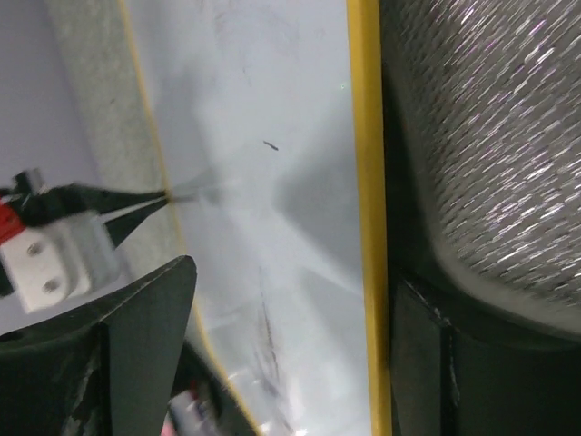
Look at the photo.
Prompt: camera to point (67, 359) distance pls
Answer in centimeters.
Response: 6.6 centimeters

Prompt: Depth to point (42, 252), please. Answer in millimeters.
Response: 201 millimeters

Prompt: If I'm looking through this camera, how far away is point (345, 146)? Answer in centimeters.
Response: 13.7 centimeters

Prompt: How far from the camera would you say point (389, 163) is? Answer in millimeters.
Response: 135 millimeters

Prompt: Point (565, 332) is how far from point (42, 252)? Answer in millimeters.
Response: 223 millimeters

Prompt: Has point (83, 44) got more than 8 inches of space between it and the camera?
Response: Yes

